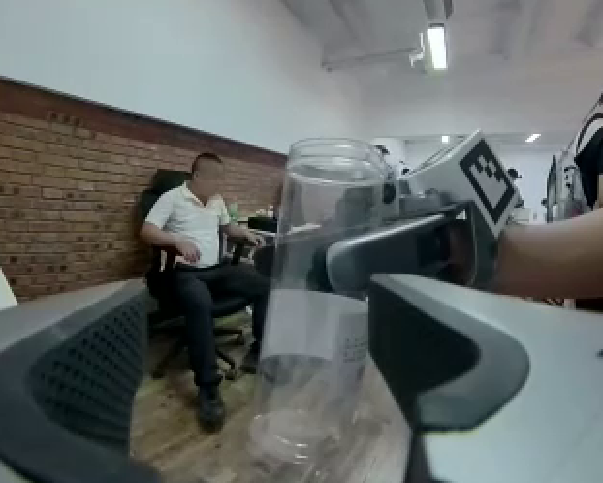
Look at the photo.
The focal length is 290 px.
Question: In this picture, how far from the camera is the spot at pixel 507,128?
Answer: 3.85 m

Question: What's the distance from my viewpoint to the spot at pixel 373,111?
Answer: 4.62 m

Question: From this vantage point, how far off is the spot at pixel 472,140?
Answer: 0.20 m

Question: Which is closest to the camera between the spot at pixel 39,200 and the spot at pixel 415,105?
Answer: the spot at pixel 39,200

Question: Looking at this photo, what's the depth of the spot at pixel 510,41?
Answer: 3.18 m

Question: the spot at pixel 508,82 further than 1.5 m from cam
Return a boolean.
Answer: true

